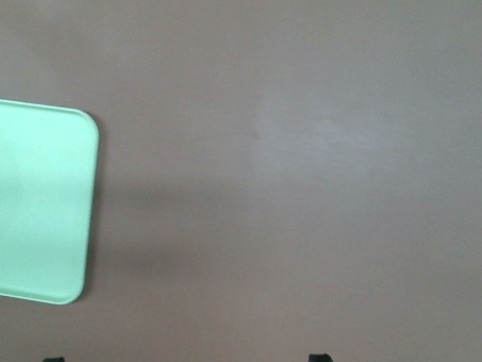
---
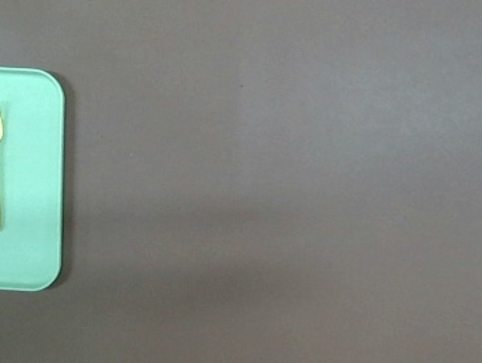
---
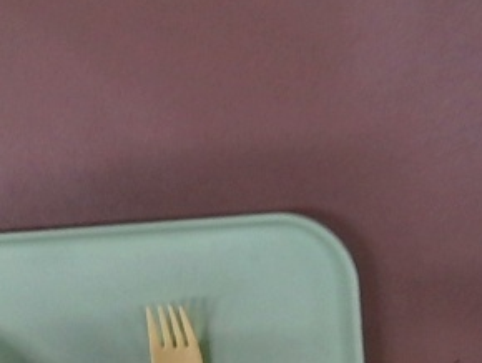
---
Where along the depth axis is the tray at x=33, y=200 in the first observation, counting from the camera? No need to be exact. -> 542 mm
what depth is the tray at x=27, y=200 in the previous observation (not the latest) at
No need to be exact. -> 659 mm
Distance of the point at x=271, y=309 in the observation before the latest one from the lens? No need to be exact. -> 631 mm
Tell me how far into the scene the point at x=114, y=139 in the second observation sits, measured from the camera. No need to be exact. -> 642 mm
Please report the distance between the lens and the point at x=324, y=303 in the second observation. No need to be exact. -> 621 mm
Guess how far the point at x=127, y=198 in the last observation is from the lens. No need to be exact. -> 308 mm
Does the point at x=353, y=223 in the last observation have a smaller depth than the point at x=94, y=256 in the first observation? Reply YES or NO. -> YES
